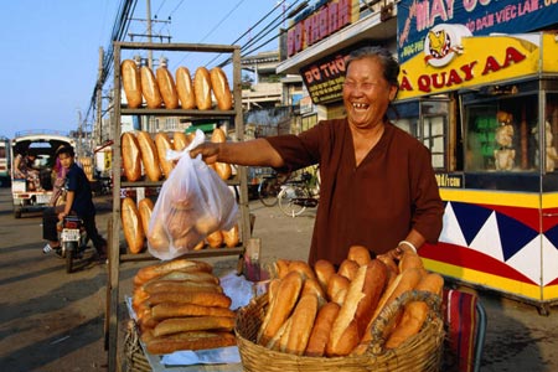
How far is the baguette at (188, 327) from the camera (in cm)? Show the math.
Endpoints: (154, 328), (234, 322)
Physical size ≈ 37.3 cm
Apparent size = √((234 - 154)² + (328 - 322)²) = 80 px
Focal length ≈ 530 px
Depth = focal length · physical size / apparent size = 530 · 37.3 / 80 = 247.1 cm
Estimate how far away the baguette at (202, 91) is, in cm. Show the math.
Endpoints: (200, 66), (203, 109)
Physical size ≈ 31.4 cm
Apparent size = √((203 - 200)² + (109 - 66)²) = 43 px
Depth = focal length · physical size / apparent size = 530 · 31.4 / 43 = 387.0 cm
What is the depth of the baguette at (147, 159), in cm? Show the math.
Endpoints: (144, 131), (154, 181)
Physical size ≈ 35.8 cm
Apparent size = √((154 - 144)² + (181 - 131)²) = 51 px
Depth = focal length · physical size / apparent size = 530 · 35.8 / 51 = 372.0 cm
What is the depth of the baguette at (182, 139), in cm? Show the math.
Endpoints: (180, 131), (180, 150)
Physical size ≈ 13.4 cm
Apparent size = 150 - 131 = 19 px
Depth = focal length · physical size / apparent size = 530 · 13.4 / 19 = 373.8 cm
